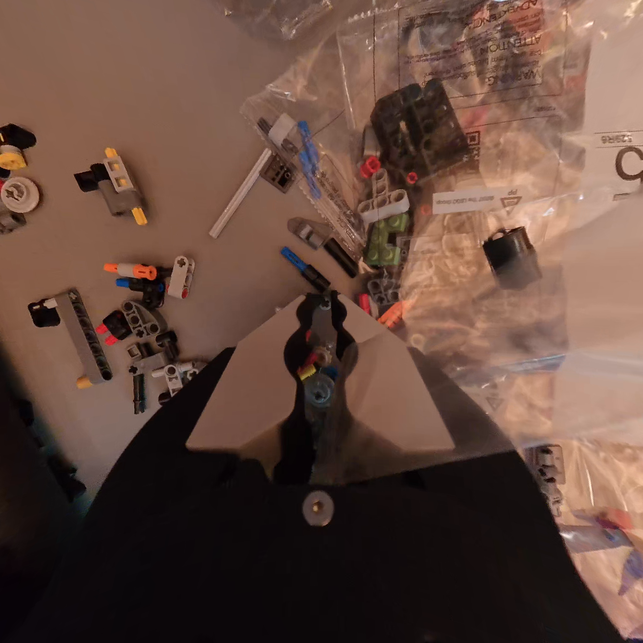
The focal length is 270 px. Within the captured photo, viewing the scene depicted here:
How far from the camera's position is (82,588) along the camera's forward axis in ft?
0.141

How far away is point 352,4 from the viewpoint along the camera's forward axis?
0.136 meters

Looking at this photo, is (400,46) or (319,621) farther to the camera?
(400,46)

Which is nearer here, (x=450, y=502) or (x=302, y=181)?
(x=450, y=502)

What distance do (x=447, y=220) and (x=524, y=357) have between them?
0.238 feet

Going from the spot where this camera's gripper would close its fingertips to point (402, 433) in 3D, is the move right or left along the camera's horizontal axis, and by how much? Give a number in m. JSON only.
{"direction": "right", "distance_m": 0.020}

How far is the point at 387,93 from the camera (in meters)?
0.126

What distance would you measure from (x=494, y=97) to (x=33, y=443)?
296 mm

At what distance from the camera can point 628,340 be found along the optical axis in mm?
113

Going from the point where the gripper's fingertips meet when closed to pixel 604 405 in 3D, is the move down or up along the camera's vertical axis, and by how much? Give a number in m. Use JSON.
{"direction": "down", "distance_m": 0.053}

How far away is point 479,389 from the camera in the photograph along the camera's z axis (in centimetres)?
13.6

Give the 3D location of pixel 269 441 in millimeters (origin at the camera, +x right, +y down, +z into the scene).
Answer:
(-13, 30, 67)

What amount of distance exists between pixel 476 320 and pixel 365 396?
85mm

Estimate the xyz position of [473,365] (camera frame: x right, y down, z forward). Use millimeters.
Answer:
(75, 22, 134)

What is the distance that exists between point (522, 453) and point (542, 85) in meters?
0.184

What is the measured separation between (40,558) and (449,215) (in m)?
0.282

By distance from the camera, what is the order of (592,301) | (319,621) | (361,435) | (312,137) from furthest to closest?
(312,137)
(592,301)
(361,435)
(319,621)

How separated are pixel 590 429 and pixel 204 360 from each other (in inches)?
7.93

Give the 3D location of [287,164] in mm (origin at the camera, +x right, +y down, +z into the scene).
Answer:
(-18, -84, 144)

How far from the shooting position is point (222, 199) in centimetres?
15.0

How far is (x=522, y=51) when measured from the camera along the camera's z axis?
0.363 feet

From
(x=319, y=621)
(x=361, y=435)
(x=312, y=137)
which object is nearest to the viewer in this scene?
(x=319, y=621)

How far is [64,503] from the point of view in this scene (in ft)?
0.517

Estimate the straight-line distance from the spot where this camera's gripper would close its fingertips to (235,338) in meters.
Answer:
0.057

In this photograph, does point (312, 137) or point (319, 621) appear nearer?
point (319, 621)

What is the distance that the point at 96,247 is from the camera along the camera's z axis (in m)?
0.153

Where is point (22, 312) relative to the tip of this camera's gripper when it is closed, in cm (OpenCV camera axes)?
(-17.5, 1.0, 0.5)
